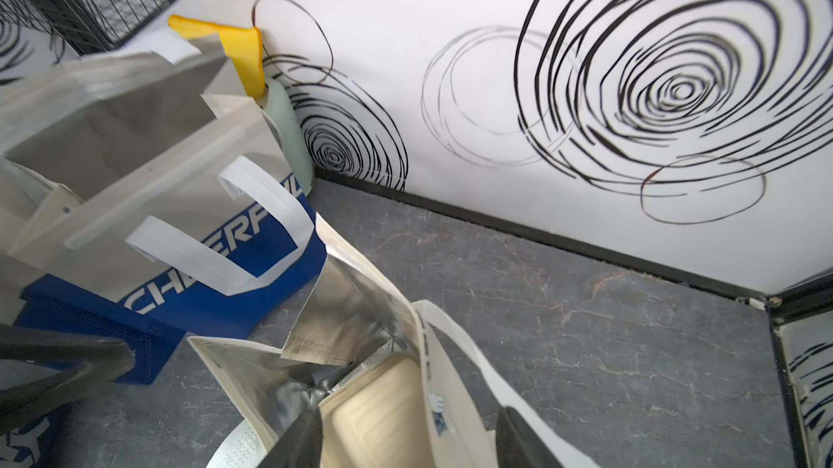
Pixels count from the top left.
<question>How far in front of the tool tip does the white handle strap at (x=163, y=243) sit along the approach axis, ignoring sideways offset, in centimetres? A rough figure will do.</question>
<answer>Looks like 16cm.</answer>
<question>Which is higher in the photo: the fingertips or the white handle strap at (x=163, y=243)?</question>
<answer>In the photo, the white handle strap at (x=163, y=243) appears higher than the fingertips.</answer>
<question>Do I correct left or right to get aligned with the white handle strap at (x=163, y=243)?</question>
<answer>Left, I think.</answer>
